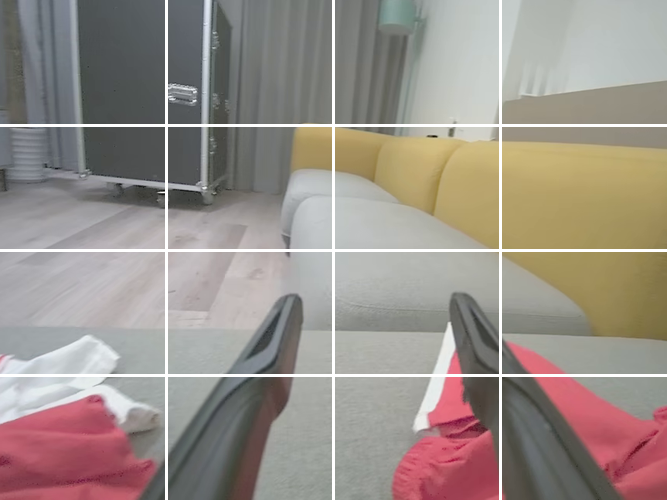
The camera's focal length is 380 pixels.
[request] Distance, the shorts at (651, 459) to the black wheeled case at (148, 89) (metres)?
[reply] Estimated: 2.65 m.
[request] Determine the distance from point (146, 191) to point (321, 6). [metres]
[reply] roughly 2.07 m
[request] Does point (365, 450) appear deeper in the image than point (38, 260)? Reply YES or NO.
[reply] NO
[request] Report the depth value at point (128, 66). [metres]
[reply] Point (128, 66) sits about 2.25 m away.
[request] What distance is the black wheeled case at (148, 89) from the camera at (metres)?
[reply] The black wheeled case at (148, 89) sits about 2.30 m away.
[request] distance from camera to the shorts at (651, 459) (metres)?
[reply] 0.22 m.
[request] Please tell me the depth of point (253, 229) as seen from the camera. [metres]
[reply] About 2.30 m.
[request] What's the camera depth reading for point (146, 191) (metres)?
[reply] Somewhere near 2.89 m.
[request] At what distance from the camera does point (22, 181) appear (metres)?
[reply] 2.69 m from the camera.
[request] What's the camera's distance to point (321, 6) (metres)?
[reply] Maybe 3.27 m.
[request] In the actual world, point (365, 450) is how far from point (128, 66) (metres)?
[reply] Just about 2.58 m.
